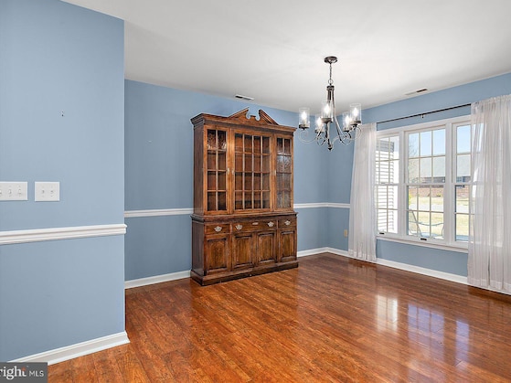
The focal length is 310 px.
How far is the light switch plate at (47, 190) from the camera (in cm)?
227.1
